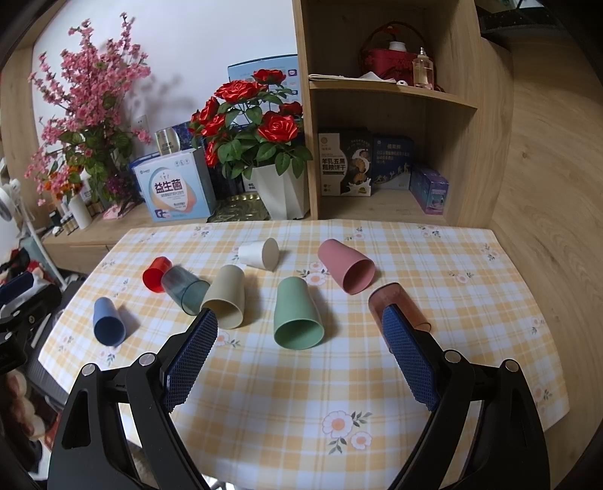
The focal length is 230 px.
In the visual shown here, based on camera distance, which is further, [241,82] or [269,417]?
[241,82]

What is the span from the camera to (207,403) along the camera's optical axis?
263 mm

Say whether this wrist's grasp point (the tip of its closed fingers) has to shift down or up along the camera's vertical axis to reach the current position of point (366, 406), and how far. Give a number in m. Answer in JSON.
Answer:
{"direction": "down", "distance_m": 0.170}

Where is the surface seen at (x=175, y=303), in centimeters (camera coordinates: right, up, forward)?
(-25.1, -10.8, 42.2)

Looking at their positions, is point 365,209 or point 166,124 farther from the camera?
point 166,124

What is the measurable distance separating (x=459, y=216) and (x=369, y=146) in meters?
0.349

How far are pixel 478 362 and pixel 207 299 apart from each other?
17.60 inches

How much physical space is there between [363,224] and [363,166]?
0.237 meters

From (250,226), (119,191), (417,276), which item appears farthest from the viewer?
(119,191)

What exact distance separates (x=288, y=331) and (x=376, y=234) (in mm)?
335

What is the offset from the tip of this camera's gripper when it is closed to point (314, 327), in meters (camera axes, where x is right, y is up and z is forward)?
(0.025, -0.080, 0.211)

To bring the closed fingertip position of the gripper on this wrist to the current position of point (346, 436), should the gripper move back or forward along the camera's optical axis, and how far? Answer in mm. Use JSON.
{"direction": "forward", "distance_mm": 90}

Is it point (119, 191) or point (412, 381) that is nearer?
point (412, 381)

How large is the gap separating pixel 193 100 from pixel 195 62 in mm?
178

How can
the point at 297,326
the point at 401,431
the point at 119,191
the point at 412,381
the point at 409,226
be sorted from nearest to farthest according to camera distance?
the point at 412,381 → the point at 401,431 → the point at 297,326 → the point at 409,226 → the point at 119,191

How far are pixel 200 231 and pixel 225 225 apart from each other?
0.079m

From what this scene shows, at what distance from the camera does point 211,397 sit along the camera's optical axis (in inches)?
10.69

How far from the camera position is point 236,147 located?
1.429 ft

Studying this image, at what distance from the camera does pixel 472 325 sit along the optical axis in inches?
12.38

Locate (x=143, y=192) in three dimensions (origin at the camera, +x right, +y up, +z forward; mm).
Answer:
(-568, 214, 706)

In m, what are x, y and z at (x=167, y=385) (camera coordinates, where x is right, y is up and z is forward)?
(-0.045, -0.047, 0.062)

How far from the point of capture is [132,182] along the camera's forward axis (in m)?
0.904

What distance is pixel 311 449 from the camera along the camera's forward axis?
0.689 ft

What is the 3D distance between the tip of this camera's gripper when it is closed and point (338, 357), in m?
0.230

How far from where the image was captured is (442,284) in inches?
15.81

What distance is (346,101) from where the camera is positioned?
2.276 ft

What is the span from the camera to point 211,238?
60.0cm
